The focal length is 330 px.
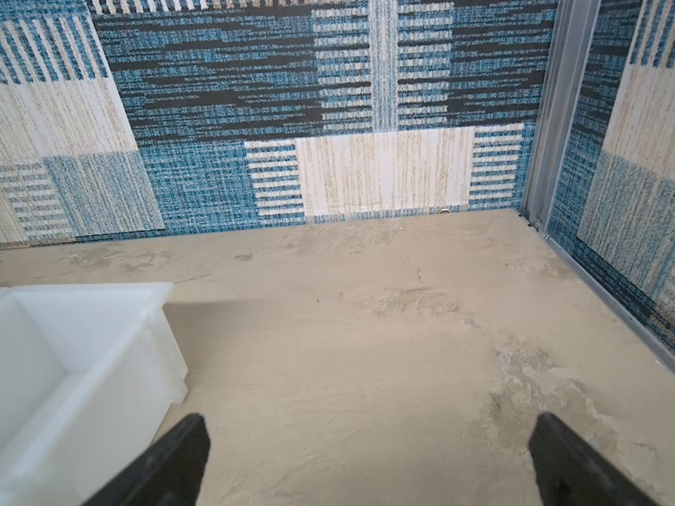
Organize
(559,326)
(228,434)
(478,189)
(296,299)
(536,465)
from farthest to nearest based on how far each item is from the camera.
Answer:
(478,189)
(296,299)
(559,326)
(228,434)
(536,465)

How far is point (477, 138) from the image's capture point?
43.4 centimetres

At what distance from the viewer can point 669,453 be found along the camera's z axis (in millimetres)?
189

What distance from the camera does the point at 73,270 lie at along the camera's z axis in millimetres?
440

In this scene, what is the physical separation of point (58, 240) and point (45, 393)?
0.327 metres

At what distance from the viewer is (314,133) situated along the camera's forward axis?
440mm

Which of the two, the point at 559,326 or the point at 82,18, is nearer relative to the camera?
the point at 559,326

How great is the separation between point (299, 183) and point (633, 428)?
1.366 ft

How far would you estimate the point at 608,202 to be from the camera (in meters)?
0.338

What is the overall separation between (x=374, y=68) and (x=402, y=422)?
0.363m

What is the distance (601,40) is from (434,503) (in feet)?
1.453

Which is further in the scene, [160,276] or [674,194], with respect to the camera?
[160,276]

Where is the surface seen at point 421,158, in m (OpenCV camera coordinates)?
(0.118, -0.122, 0.449)

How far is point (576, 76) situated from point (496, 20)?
0.114 meters

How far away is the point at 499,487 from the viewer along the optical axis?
0.190 m

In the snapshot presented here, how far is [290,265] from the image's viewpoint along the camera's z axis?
1.315 feet

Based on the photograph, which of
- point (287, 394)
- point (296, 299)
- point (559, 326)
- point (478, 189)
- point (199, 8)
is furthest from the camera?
point (478, 189)

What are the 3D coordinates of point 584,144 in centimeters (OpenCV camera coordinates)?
(29.5, -12.1, 36.8)

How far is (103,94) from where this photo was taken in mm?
426

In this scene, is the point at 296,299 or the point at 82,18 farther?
the point at 82,18

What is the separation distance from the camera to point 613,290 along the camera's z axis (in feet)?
1.117

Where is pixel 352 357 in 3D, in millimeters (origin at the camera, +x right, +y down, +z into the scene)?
(14, 81, 280)

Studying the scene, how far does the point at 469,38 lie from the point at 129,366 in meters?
0.445
